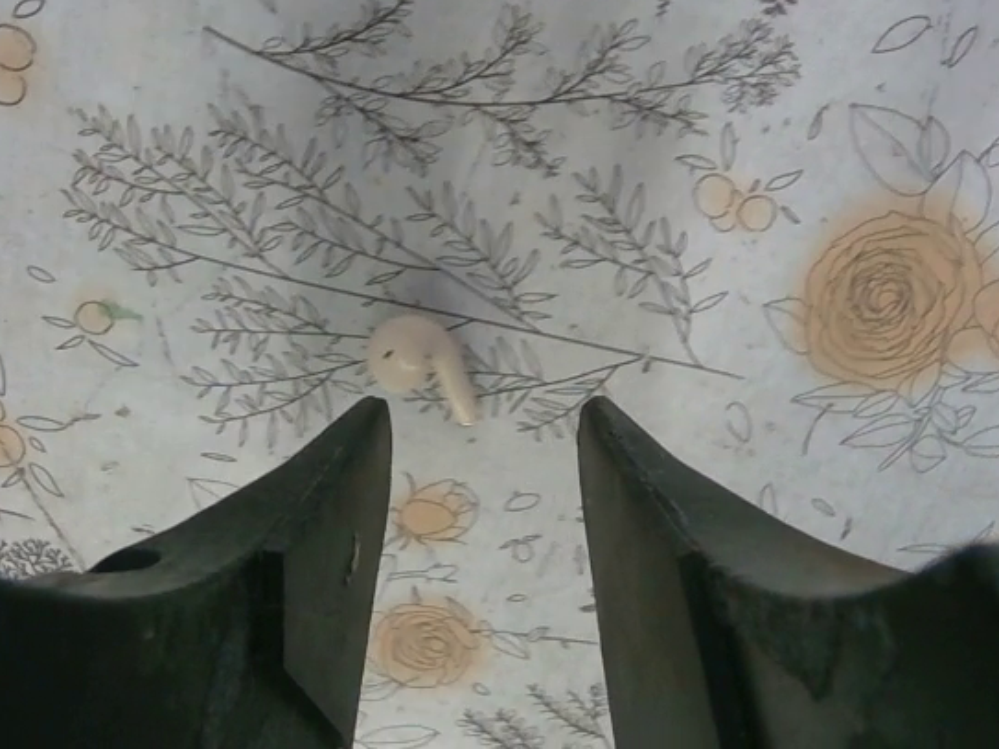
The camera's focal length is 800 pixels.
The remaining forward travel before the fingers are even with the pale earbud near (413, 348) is 3 cm.
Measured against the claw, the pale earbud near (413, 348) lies left.
